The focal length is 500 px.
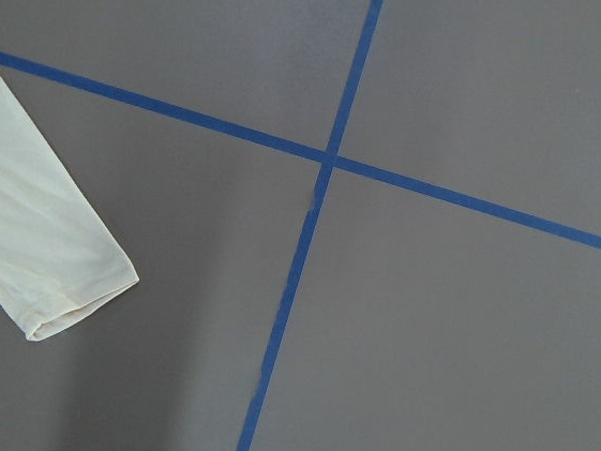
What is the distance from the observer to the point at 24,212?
38.6cm

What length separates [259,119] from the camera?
408 mm

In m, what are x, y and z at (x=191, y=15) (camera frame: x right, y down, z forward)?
(-0.090, -0.173, 0.407)

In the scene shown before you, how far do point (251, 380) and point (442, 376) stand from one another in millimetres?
158

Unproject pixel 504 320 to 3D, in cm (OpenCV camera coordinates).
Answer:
(17.0, 8.0, 41.8)

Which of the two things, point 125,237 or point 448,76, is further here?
point 448,76

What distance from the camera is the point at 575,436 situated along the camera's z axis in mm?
418

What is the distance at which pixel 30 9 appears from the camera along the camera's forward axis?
396mm

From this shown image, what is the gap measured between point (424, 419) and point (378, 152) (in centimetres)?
22.3

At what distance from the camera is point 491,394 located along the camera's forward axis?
1.357 feet

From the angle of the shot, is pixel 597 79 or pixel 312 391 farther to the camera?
pixel 597 79

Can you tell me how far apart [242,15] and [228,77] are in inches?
2.11

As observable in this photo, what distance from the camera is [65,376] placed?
0.38 meters

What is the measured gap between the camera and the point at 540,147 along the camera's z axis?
0.43 m

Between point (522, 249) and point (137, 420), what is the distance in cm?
34.5

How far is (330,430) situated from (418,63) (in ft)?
1.02

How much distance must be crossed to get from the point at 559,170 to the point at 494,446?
0.780 feet

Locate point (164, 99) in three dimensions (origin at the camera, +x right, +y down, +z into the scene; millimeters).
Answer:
(-111, -103, 402)

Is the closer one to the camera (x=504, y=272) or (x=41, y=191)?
(x=41, y=191)

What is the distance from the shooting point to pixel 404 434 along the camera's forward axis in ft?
1.33

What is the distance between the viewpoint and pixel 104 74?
399 mm
